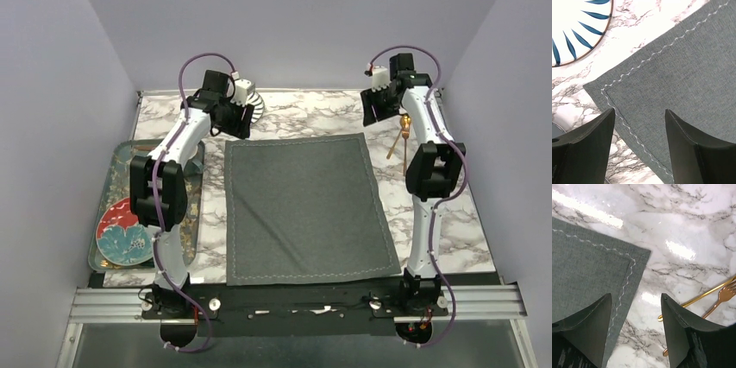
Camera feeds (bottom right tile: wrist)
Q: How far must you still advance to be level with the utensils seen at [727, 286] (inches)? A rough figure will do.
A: 3 in.
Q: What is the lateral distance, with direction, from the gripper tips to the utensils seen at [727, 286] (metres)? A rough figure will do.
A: Right by 0.15 m.
